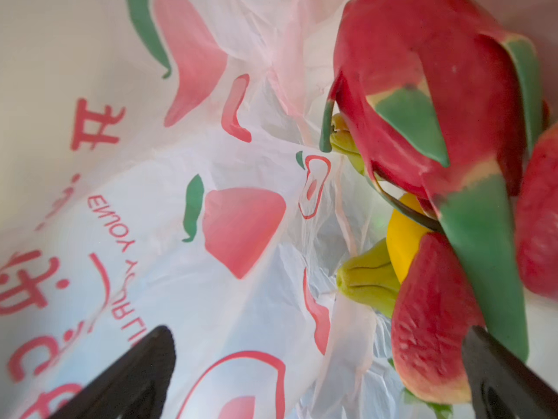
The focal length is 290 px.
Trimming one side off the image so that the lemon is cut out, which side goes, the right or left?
Right
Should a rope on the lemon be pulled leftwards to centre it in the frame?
Yes
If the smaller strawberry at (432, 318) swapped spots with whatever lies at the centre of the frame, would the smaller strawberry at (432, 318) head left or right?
Left
